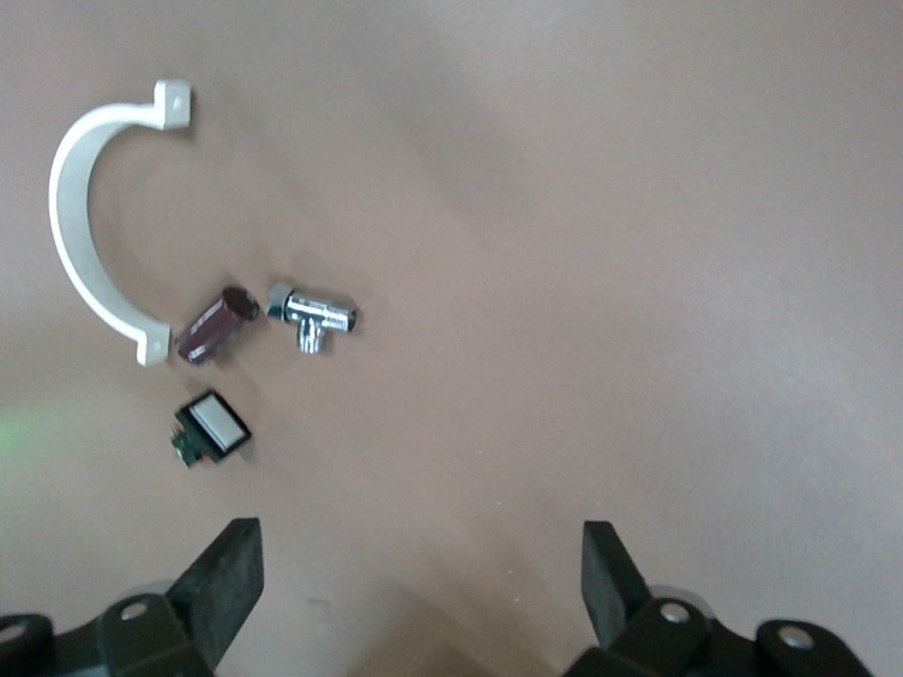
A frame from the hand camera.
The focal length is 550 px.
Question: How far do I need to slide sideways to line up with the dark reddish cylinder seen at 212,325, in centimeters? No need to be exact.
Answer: Left by 16 centimeters.

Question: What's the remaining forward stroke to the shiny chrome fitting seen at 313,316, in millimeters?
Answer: 204 millimeters.

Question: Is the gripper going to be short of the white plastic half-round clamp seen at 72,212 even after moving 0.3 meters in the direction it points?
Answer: Nope.

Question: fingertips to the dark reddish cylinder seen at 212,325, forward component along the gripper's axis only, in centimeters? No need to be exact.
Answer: 22 centimeters.

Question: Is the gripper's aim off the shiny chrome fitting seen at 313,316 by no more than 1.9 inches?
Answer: Nope.

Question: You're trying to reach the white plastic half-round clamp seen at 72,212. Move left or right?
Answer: Left.

